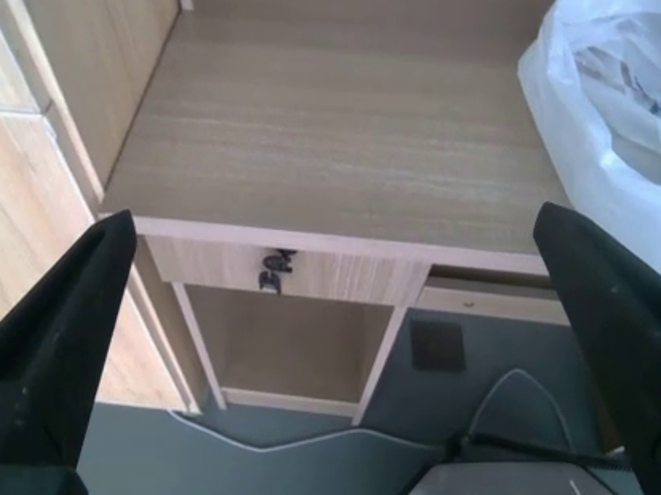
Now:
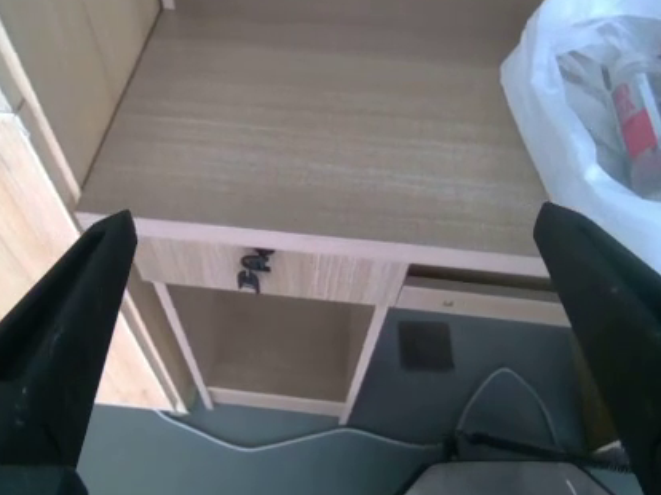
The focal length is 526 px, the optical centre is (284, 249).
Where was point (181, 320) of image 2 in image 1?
[197, 320]
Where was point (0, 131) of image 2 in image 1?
[28, 133]
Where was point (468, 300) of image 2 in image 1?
[488, 300]
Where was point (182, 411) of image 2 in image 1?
[196, 411]
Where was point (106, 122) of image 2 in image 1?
[127, 123]
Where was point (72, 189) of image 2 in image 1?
[96, 189]
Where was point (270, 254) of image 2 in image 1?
[292, 255]
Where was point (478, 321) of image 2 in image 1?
[490, 322]
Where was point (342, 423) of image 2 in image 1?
[355, 424]
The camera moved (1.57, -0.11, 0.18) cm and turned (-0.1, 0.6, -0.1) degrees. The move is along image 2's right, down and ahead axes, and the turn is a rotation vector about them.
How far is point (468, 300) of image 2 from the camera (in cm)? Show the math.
Same point in image 1: (488, 300)
Lens distortion: small
With the camera's turn undone = (488, 300) rotated by (0.1, -0.6, 0.1) degrees = (482, 299)
Shift in x = 482 − 468 = 14 px
Pixels from centre = 482 − 284 = 198 px
Depth = (focal length × move right − pixels from centre × move ahead) ÷ shift = (526 × 1.57 − 198 × 0.18) ÷ 14 = (825.82 − 35.64) ÷ 14 = 790.18 ÷ 14 = 56.4 cm
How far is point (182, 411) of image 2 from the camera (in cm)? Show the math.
Same point in image 1: (196, 411)
Lens distortion: small
With the camera's turn undone = (196, 411) rotated by (0.1, -0.6, 0.1) degrees = (190, 410)
Shift in x = 190 − 182 = 8 px, too small to triangulate
Estimated depth ≈ 106.6 cm
